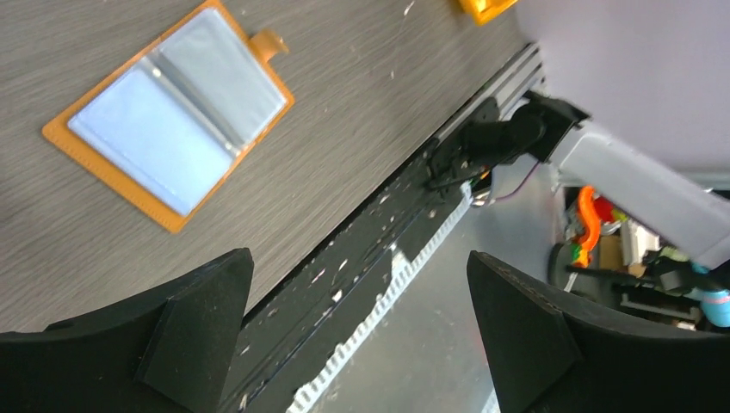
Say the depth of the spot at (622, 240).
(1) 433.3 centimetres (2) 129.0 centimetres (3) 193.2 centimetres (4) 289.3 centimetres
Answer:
(2) 129.0 centimetres
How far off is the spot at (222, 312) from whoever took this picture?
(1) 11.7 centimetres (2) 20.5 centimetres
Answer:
(1) 11.7 centimetres
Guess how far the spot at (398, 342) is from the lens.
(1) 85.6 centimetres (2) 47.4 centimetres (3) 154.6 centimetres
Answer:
(2) 47.4 centimetres
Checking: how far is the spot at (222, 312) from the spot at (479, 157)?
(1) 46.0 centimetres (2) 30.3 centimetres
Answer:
(1) 46.0 centimetres
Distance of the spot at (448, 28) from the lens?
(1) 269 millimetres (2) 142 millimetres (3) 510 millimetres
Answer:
(3) 510 millimetres
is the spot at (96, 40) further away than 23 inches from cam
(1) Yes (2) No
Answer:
(2) No
